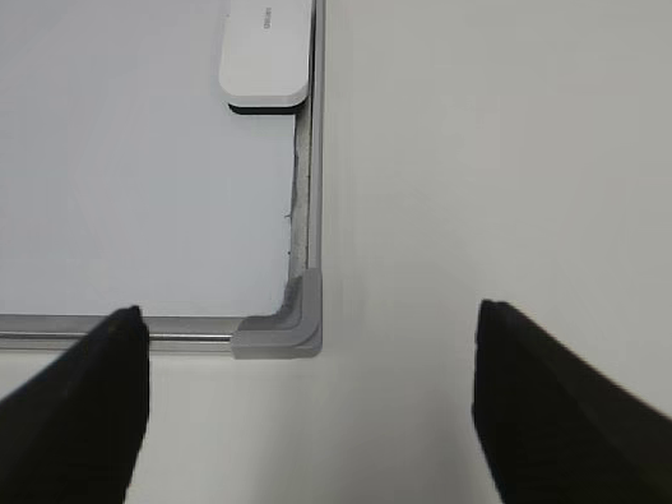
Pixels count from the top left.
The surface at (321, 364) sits thirteen inches from the camera.
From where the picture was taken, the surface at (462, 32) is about nineteen inches away.
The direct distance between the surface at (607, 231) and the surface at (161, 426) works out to eleven inches.
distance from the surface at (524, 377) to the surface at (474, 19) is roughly eighteen inches
